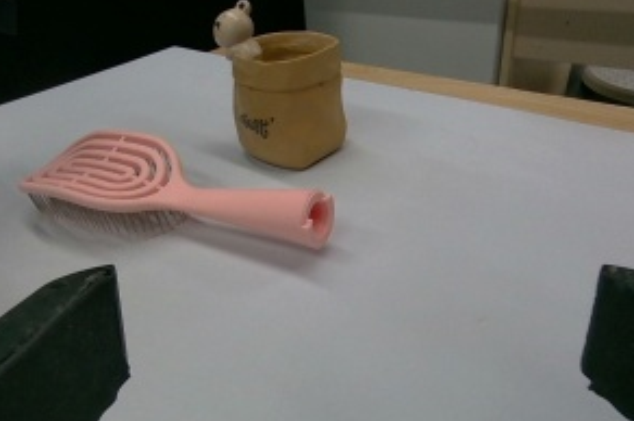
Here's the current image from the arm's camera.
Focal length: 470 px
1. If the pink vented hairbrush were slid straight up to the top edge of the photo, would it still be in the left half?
yes
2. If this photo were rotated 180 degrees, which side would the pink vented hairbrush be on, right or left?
right
